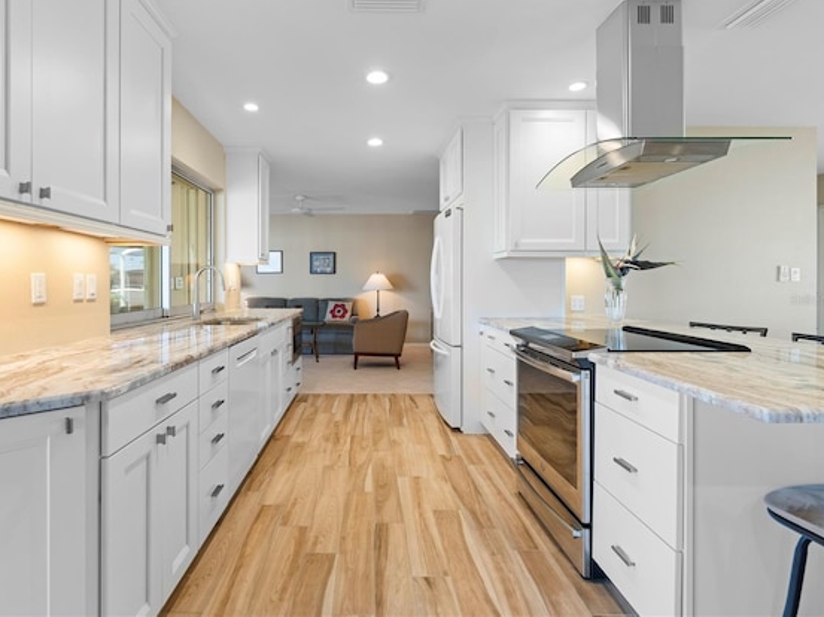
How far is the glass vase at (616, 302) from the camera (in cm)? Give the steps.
Edge pixels: (610, 280), (610, 322)
True size ≈ 25.9 cm
Size in pixels = 322 - 280 = 42 px
Focal length ≈ 450 px
Depth = focal length × true size / size in pixels = 450 × 25.9 / 42 = 277.5 cm
